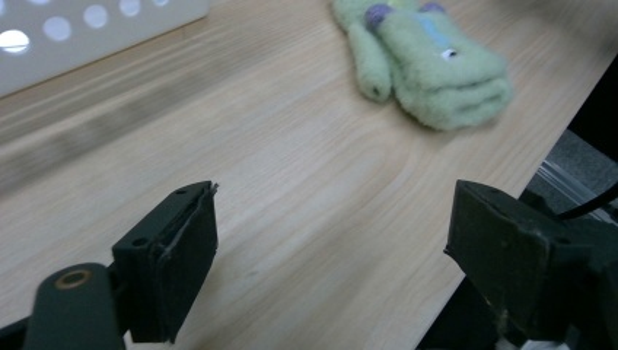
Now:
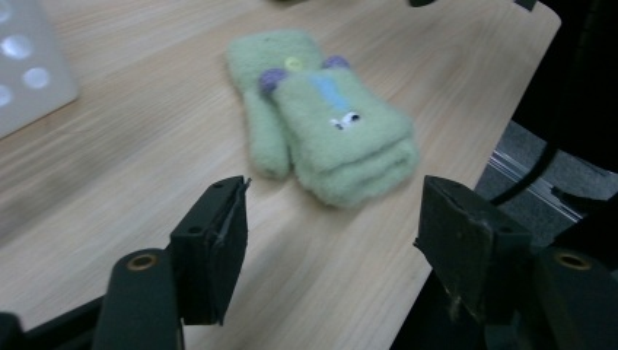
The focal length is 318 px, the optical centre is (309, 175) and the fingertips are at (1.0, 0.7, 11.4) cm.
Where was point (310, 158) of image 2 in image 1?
[418, 77]
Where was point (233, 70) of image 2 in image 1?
[338, 7]
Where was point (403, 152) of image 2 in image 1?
[498, 87]
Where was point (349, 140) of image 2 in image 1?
[453, 67]
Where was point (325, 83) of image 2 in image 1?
[426, 22]
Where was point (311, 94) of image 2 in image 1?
[415, 27]
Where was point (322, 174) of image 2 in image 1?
[429, 92]
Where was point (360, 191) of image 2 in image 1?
[458, 117]
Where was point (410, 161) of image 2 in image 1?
[504, 97]
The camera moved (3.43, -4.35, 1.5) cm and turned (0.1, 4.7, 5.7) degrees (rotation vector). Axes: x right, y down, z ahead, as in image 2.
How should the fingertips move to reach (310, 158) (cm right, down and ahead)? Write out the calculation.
Same point in image 1: (418, 77)
Lens distortion: small
With the camera's turn undone = (418, 77) rotated by (-0.1, -4.7, -5.7) degrees = (380, 71)
Shift in y = 71 − 158 = -87 px
Pixels from centre = 71 − 175 = -104 px
Depth = (focal length × move down − pixels from centre × move ahead) ÷ shift = (318 × (-4.35) − (-104) × 1.5) ÷ (-87) = (-1383.3 − (-156)) ÷ (-87) = -1227.3 ÷ (-87) = 14.1 cm
Right of the camera = (x − centre x) × depth ÷ focal length = (310 − 309) × 14.1 ÷ 318 = 0.0 cm
Down from the camera = (y − centre y) × depth ÷ focal length = (158 − 175) × 14.1 ÷ 318 = -0.8 cm
Offset = (right, down, depth) − fingertips = (0.0, -0.8, 14.1) − (1.0, 0.7, 11.4) = (-1.0, -1.5, 2.7) cm
Would closing now pinch that exact spot? no
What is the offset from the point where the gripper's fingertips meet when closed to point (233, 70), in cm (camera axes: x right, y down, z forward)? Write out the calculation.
Same point in image 1: (338, 7)
Lens distortion: small
With the camera's turn undone = (338, 7) rotated by (-0.1, -4.7, -5.7) degrees = (295, 7)
Shift in y = 7 − 70 = -63 px
Pixels from centre = 7 − 175 = -168 px
Depth = (focal length × move down − pixels from centre × move ahead) ÷ shift = (318 × (-4.35) − (-168) × 1.5) ÷ (-63) = (-1383.3 − (-252)) ÷ (-63) = -1131.3 ÷ (-63) = 18.0 cm
Right of the camera = (x − centre x) × depth ÷ focal length = (233 − 309) × 18.0 ÷ 318 = -4.3 cm
Down from the camera = (y − centre y) × depth ÷ focal length = (70 − 175) × 18.0 ÷ 318 = -5.9 cm
Offset = (right, down, depth) − fingertips = (-4.3, -5.9, 18.0) − (1.0, 0.7, 11.4) = (-5.3, -6.6, 6.6) cm
Would closing now pinch that exact spot? no
